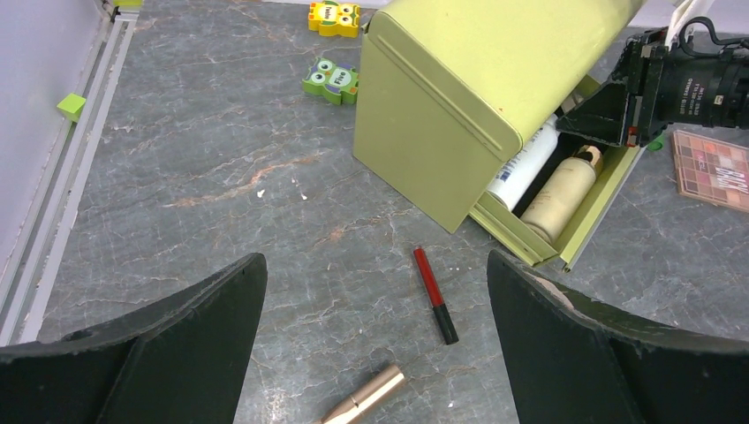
The green box @ x=472, y=72, the white bottle @ x=516, y=176: which is nearer to the fingertips? The green box.
how far sideways is the red-black pencil from the tool tip
Roughly is fine. 58 mm to the right.
Is the gripper currently to the right of the tan bottle @ x=557, y=200, so that it must move left? (yes/no) No.
